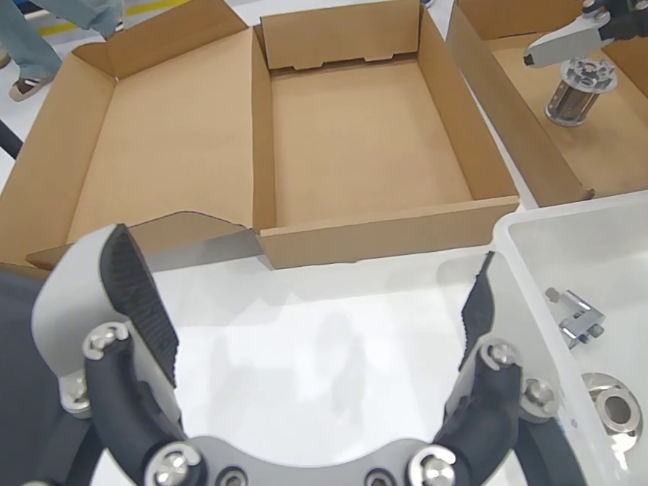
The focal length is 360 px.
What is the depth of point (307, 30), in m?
0.452
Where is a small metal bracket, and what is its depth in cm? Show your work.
Pixel: (584, 324)
Edge pixels: (568, 290), (589, 338)
Size in the image = √((589 - 568)² + (338 - 290)²) = 52 px
True size ≈ 4.2 cm
Distance = focal length · true size / size in the image = 360 · 4.2 / 52 = 29.1 cm
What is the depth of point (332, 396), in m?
0.280
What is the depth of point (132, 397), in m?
0.077
